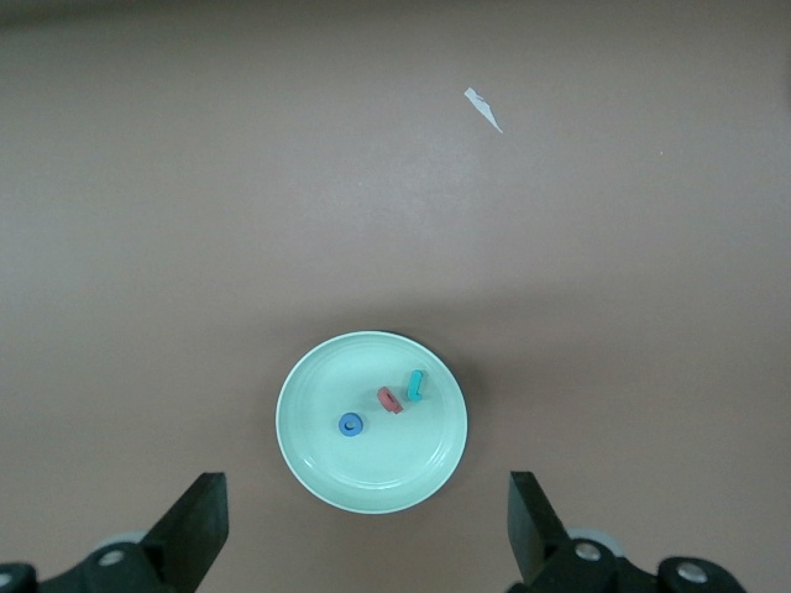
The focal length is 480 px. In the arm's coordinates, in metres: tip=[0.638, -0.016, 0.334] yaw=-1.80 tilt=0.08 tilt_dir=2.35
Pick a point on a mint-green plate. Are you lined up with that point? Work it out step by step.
Mint-green plate: at (388, 468)
Where the gripper would land: (404, 309)
Offset right in the image ≈ -0.019 m
Offset up in the image ≈ -0.173 m
Image right, in the arm's axes = (cos(yaw), sin(yaw)) = (cos(-1.80), sin(-1.80)) = (-0.227, -0.974)
Image up, in the arm's axes = (-sin(yaw), cos(yaw)) = (0.974, -0.227)
Move = offset right * image right + offset up * image up = -0.019 * (-0.227, -0.974) + (-0.173) * (0.974, -0.227) = (-0.164, 0.058) m
New position = tip + move = (0.638, -0.016) + (-0.164, 0.058) = (0.474, 0.042) m
Length of the move = sqrt((-0.164)^2 + 0.058^2) = 0.174 m
Lined up (within 0.02 m)? 0.174 >= 0.02, so no
